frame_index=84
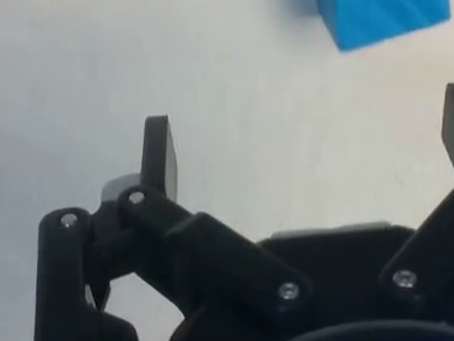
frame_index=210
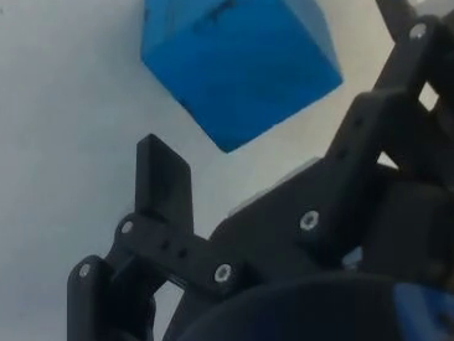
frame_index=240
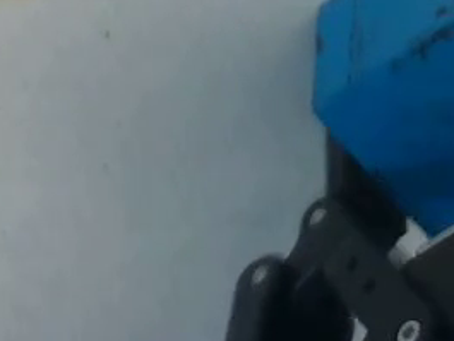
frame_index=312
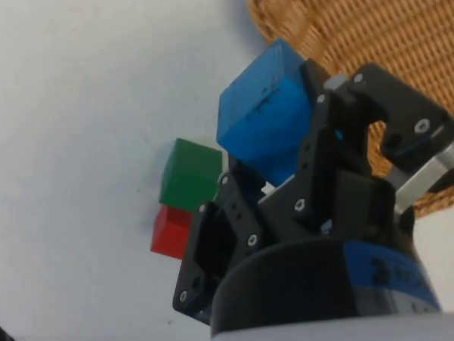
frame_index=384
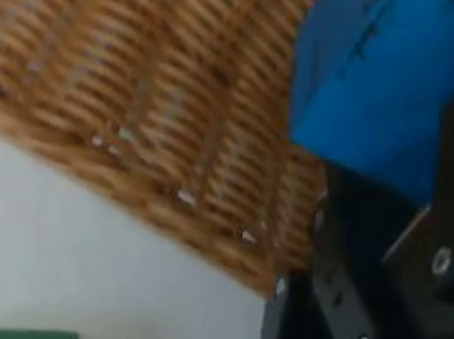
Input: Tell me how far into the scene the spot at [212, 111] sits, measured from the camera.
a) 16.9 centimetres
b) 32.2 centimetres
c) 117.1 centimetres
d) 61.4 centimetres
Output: b
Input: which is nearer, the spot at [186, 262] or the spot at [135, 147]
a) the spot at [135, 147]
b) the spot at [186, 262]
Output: a
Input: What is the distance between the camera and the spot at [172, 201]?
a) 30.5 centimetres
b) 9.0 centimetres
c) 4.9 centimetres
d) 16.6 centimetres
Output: a
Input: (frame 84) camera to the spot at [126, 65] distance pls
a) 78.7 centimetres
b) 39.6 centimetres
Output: b
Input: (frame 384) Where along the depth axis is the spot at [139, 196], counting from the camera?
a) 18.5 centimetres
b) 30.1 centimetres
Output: b
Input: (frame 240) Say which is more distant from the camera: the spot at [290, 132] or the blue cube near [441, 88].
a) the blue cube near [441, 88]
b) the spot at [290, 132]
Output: b
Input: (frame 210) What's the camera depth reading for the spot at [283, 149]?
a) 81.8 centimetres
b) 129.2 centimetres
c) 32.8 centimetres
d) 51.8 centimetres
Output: c
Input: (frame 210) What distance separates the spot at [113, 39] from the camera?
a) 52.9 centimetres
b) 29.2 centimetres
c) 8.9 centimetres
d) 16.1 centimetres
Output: b
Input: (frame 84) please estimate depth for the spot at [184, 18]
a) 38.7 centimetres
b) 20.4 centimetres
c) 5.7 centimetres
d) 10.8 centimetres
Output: a
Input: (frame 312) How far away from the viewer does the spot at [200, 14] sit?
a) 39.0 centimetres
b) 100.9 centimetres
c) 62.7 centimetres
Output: a
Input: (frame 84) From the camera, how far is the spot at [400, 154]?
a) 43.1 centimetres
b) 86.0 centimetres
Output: a
